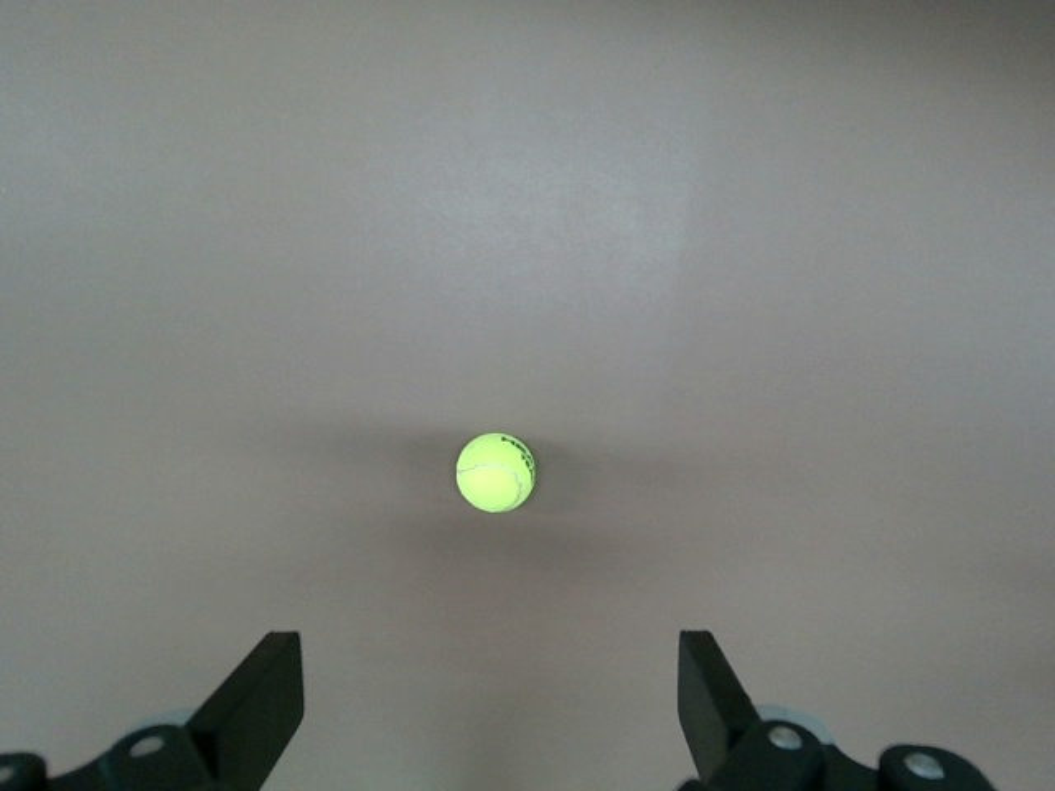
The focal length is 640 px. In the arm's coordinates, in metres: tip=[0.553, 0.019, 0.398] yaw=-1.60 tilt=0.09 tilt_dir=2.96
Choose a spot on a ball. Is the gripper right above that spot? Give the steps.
Ball: at (497, 462)
Where the gripper would land: (526, 395)
Error right in the image ~ -0.022 m
Error up in the image ~ -0.041 m
Image right, in the arm's axes = (cos(yaw), sin(yaw)) = (cos(-1.60), sin(-1.60)) = (-0.029, -1.000)
Image up, in the arm's axes = (-sin(yaw), cos(yaw)) = (1.000, -0.029)
Move = error right * image right + error up * image up = -0.022 * (-0.029, -1.000) + (-0.041) * (1.000, -0.029) = (-0.040, 0.023) m
Target = tip + move = (0.553, 0.019) + (-0.040, 0.023) = (0.513, 0.042) m
Distance to move = sqrt((-0.040)**2 + 0.023**2) = 0.046 m
Lined up (within 0.02 m)? 0.046 >= 0.02, so no
